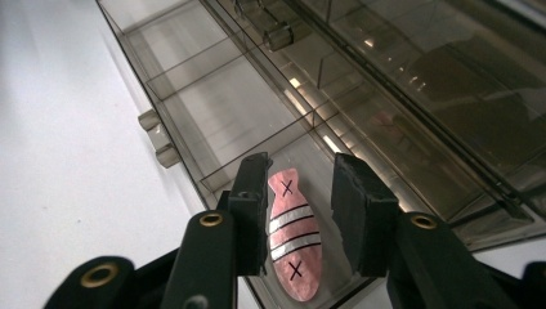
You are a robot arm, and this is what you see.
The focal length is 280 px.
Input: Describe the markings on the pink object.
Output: Black X marks and black-and-silver stripes
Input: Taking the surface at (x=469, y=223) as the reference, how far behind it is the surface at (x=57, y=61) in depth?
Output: The gap is 0.117 m.
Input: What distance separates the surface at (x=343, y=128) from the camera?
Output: Maybe 0.150 m.
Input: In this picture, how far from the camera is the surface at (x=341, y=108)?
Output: 0.114 m.
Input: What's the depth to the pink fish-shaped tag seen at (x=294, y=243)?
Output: Maybe 0.100 m.
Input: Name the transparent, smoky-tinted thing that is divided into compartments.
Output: An open drawer
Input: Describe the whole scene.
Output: A black two-fingered gripper is positioned over an open, transparent smoky drawer with divided compartments. A pink fish-shaped piece with dark markings lies in the compartment between the fingers. The clear drawer unit sits on a plain white surface.
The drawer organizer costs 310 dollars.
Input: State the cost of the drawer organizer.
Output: The drawer organizer costs 310 dollars.
